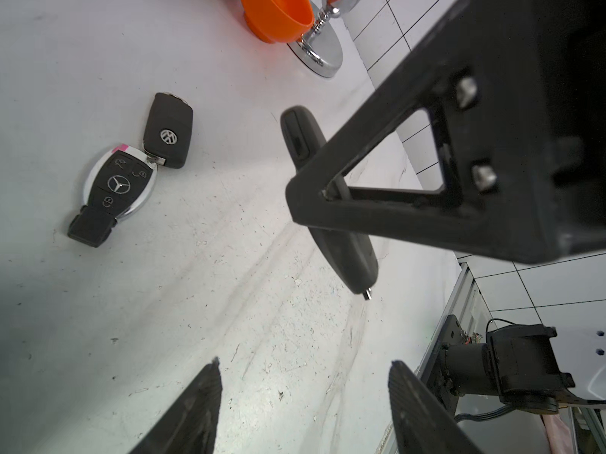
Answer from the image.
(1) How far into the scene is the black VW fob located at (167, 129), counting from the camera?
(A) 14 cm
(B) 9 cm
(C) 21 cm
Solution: C
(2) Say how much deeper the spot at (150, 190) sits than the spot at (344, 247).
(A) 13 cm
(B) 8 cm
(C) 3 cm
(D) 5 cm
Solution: B
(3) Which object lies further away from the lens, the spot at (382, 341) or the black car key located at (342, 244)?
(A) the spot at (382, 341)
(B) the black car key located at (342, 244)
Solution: A
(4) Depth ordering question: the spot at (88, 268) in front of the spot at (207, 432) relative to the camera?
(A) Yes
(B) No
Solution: B
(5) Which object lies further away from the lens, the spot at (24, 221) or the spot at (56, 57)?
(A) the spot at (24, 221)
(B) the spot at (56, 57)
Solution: B
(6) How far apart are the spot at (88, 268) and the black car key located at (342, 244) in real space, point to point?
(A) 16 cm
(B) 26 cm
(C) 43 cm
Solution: A
